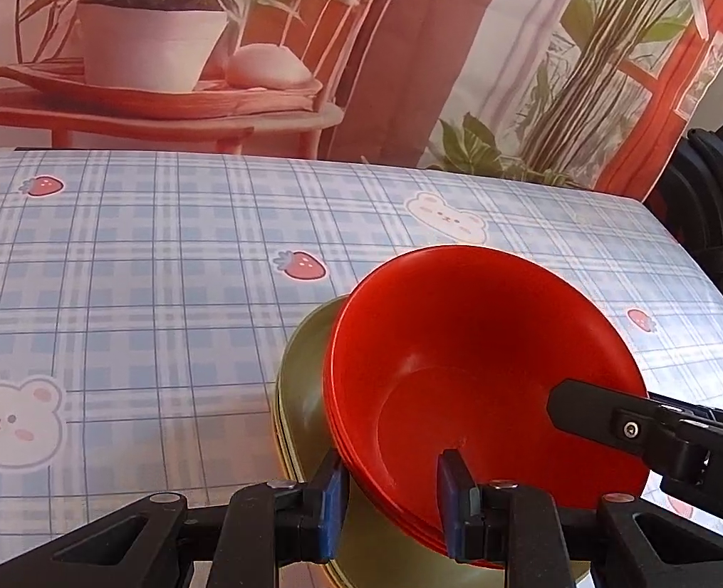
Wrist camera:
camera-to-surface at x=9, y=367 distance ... 19.7 cm
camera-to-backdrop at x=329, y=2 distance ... 42.4 cm
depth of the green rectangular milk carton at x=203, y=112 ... not in frame
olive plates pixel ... x=308, y=380
